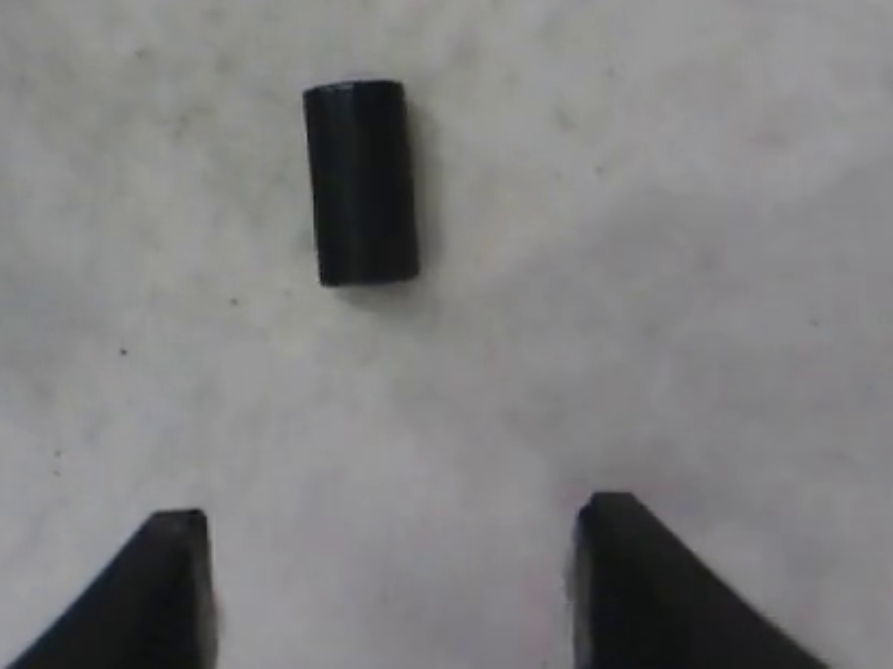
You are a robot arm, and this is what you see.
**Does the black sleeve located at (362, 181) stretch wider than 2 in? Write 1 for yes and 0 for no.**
0

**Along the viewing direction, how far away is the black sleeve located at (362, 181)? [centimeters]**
18.6 cm

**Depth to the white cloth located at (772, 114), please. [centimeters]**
19.3 cm

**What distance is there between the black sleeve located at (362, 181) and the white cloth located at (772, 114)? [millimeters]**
75 mm

